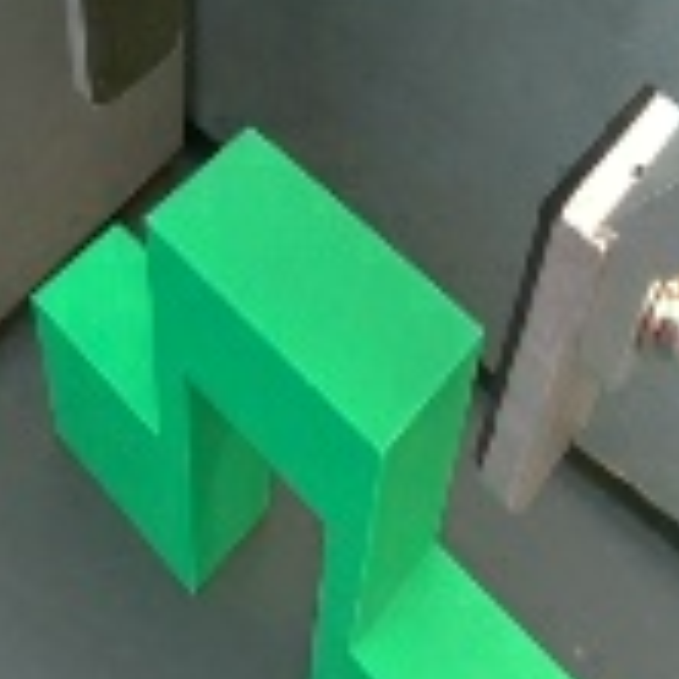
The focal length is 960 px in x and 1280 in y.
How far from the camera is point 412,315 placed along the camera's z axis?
7.12 inches

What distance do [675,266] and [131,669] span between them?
0.179 m

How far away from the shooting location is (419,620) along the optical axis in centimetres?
21.1

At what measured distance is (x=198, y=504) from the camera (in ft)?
0.779

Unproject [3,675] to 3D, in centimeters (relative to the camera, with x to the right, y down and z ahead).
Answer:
(-8.8, 6.6, 24.0)

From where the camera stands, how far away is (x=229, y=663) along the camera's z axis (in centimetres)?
24.9

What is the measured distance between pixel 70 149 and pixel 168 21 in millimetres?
145

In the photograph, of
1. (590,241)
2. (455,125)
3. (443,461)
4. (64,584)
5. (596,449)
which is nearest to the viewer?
(590,241)

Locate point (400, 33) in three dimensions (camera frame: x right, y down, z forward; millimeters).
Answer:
(19, -72, 312)

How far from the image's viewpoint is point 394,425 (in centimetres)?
16.8

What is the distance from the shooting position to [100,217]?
31.4 centimetres

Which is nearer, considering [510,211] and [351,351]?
[351,351]

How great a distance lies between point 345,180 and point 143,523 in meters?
0.111

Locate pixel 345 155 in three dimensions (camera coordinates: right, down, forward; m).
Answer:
(0.001, -0.045, 0.319)

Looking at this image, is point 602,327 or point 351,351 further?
point 351,351

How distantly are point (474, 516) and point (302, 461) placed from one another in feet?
0.355

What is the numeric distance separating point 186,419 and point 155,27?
0.233 feet

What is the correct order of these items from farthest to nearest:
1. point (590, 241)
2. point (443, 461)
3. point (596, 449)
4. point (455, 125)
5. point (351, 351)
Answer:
point (455, 125), point (596, 449), point (443, 461), point (351, 351), point (590, 241)

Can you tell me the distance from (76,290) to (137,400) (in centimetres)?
3.3

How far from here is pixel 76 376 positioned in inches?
9.82

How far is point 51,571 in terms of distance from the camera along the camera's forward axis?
257 millimetres

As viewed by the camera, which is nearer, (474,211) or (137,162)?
(474,211)

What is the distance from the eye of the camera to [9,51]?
293 millimetres
